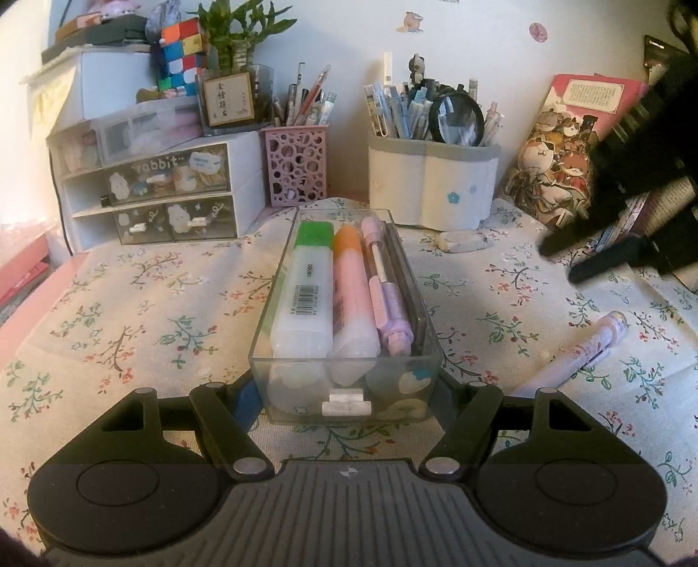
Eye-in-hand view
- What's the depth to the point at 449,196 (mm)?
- I'd say 282 millimetres.
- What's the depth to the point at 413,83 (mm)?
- I'd say 263 millimetres.
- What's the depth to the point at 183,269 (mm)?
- I'd say 248 millimetres.
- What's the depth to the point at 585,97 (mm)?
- I'd say 263 millimetres.
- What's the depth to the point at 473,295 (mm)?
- I'd say 221 millimetres.
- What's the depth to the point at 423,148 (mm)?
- I'd say 269 millimetres.
